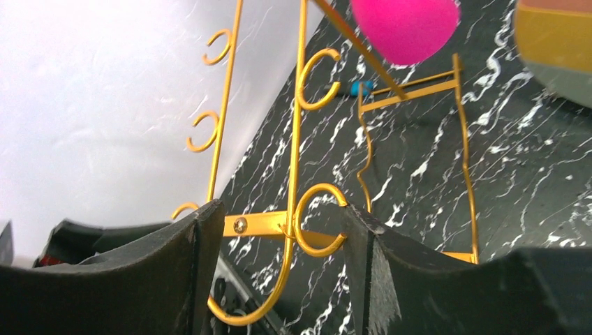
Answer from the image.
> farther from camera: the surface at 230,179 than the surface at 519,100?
yes
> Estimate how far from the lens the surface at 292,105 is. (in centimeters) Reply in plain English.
67.0 cm from the camera.
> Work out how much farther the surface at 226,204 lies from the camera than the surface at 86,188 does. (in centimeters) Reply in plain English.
Depth difference is 13.7 cm.
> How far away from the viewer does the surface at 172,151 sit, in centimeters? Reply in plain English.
I'd say 64.3 cm.
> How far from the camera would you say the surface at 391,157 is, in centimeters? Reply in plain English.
Depth: 49.2 cm.
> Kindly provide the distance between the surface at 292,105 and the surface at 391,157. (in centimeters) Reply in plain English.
Straight line: 27.1 cm.
